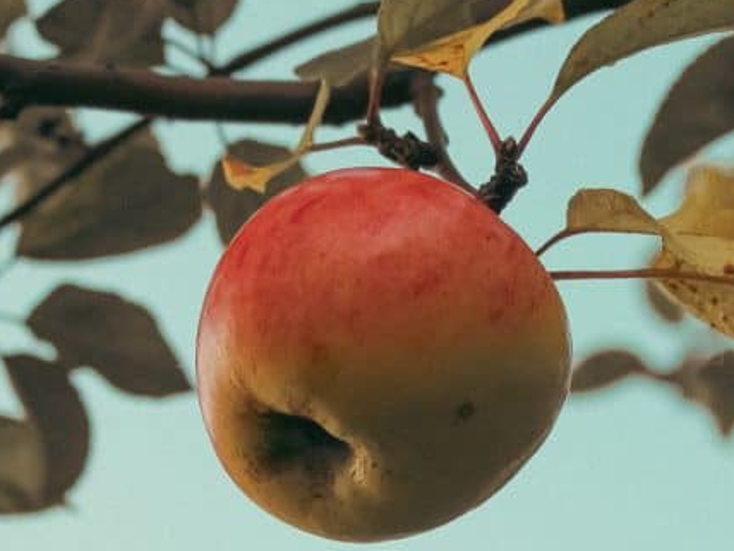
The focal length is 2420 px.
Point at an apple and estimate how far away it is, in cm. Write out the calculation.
Position in the image: (378, 356)
Endpoints: (223, 467), (525, 246)
Size in pixels = √((525 - 223)² + (467 - 246)²) = 374 px
Actual size ≈ 6.9 cm
Depth = focal length × actual size / size in pixels = 2420 × 6.9 / 374 = 44.6 cm
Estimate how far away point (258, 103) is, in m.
0.525
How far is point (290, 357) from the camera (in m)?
0.445
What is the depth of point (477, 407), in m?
0.442
